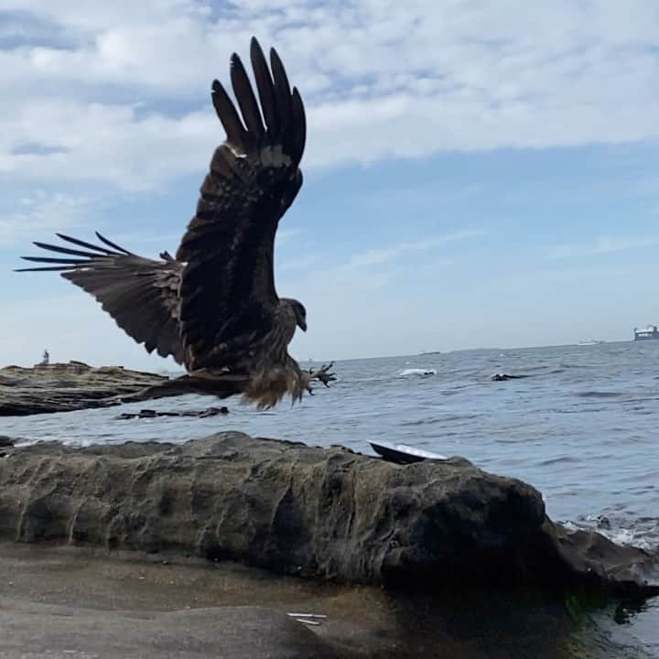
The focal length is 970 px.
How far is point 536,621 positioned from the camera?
423cm

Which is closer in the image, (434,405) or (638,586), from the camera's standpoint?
(638,586)

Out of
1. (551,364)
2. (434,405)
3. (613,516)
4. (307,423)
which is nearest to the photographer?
(613,516)

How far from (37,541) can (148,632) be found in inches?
73.6

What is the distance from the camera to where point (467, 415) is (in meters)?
16.3

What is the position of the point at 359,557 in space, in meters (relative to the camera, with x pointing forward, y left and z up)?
(4.29, -0.13, -1.01)

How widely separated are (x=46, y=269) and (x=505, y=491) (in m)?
4.51

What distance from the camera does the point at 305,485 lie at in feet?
15.0

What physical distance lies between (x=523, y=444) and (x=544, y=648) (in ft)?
24.4

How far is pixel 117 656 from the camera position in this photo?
9.63 ft

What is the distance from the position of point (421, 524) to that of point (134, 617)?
1330 millimetres

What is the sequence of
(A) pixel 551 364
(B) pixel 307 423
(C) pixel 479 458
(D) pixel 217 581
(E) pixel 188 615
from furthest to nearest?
(A) pixel 551 364 > (B) pixel 307 423 > (C) pixel 479 458 > (D) pixel 217 581 > (E) pixel 188 615

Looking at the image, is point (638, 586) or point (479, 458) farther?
point (479, 458)

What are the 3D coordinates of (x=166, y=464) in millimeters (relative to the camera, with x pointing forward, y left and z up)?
(4883, 824, -681)

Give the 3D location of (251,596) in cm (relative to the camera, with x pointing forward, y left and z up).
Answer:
(420, 34, -116)

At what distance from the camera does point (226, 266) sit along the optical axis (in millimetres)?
5719

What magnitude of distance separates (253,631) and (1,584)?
1.27 m

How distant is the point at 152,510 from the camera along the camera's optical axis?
4746 mm

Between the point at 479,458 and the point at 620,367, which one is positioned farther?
the point at 620,367

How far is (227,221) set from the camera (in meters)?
5.52

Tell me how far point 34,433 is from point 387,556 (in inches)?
490

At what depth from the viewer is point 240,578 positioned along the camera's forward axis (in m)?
4.40

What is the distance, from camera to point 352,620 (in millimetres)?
3916
